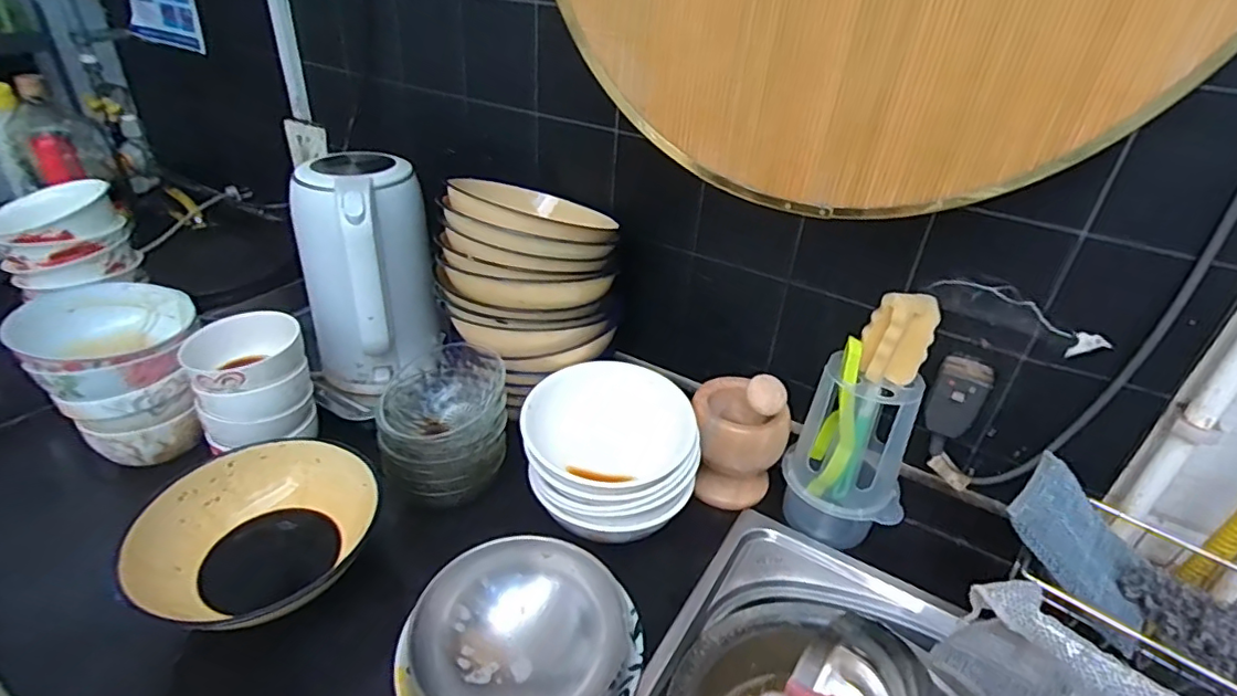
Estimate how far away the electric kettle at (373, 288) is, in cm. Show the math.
Edges: (336, 152), (377, 395)
Real span ≈ 29.0 cm
Span in the image = √((377 - 336)² + (395 - 152)²) = 246 px
Focal length ≈ 620 px
Depth = focal length × real span / span in the image = 620 × 29.0 / 246 = 73.1 cm
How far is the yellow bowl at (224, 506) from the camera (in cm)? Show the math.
Edges: (124, 597), (374, 472)
Real span ≈ 25.0 cm
Span in the image = √((374 - 124)² + (597 - 472)²) = 280 px
Depth = focal length × real span / span in the image = 620 × 25.0 / 280 = 55.4 cm
